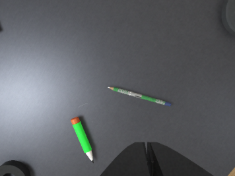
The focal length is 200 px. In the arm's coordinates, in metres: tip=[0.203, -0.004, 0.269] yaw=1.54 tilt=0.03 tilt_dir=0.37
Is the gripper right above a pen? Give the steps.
Pen: at (140, 96)
Spot straight below the gripper: (135, 90)
Gap right in the image ~ 0.011 m
Gap up in the image ~ -0.011 m
Image right, in the arm's axes = (cos(yaw), sin(yaw)) = (cos(1.54), sin(1.54)) = (0.031, 1.000)
Image up, in the arm's axes = (-sin(yaw), cos(yaw)) = (-1.000, 0.031)
Move = gap right * image right + gap up * image up = 0.011 * (0.031, 1.000) + (-0.011) * (-1.000, 0.031) = (0.011, 0.011) m
Goal = tip + move = (0.203, -0.004) + (0.011, 0.011) = (0.214, 0.007) m
Length of the move = sqrt(0.011**2 + 0.011**2) = 0.016 m
Lined up (within 0.02 m)? 0.016 < 0.02, so yes
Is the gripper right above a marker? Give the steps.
Marker: at (82, 137)
Spot straight below the gripper: (135, 90)
Gap right in the image ~ -0.109 m
Gap up in the image ~ -0.093 m
Image right, in the arm's axes = (cos(yaw), sin(yaw)) = (cos(1.54), sin(1.54)) = (0.031, 1.000)
Image up, in the arm's axes = (-sin(yaw), cos(yaw)) = (-1.000, 0.031)
Move = gap right * image right + gap up * image up = -0.109 * (0.031, 1.000) + (-0.093) * (-1.000, 0.031) = (0.090, -0.112) m
Goal = tip + move = (0.203, -0.004) + (0.090, -0.112) = (0.293, -0.116) m
Length of the move = sqrt(0.090**2 + (-0.112)**2) = 0.144 m
Lined up (within 0.02 m)? 0.144 >= 0.02, so no
